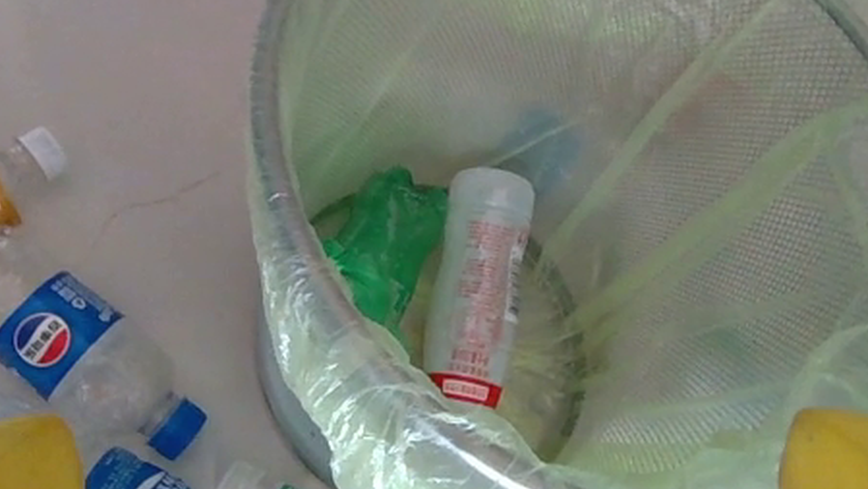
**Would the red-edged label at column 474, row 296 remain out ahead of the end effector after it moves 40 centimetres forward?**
No

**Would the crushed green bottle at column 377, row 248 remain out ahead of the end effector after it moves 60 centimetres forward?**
No

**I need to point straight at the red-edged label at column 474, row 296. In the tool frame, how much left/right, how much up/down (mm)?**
31 to the right / 194 down

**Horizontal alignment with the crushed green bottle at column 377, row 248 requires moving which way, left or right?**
left

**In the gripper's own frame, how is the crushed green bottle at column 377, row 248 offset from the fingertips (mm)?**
28 to the left / 174 down / 331 forward

